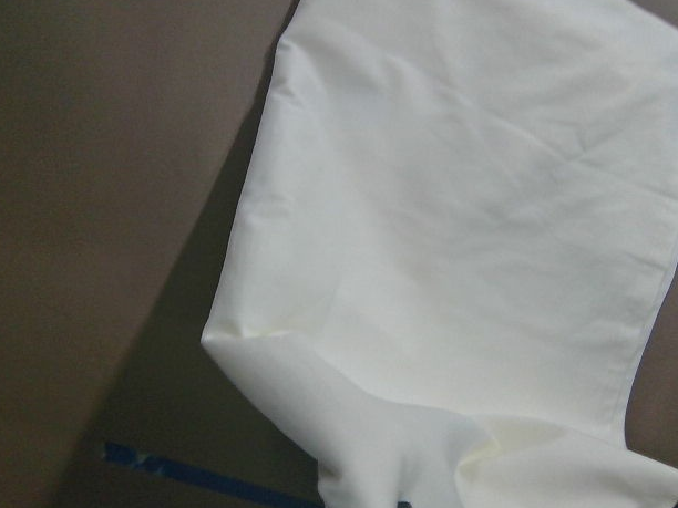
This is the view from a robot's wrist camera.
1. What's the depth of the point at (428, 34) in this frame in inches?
12.6
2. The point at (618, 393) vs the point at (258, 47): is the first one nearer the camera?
no
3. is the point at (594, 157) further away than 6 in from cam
yes
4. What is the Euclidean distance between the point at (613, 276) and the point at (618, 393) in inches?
3.2
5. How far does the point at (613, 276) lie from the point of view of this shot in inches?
14.4
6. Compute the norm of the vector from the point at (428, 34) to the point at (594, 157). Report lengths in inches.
5.8
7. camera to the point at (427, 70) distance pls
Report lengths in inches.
12.6
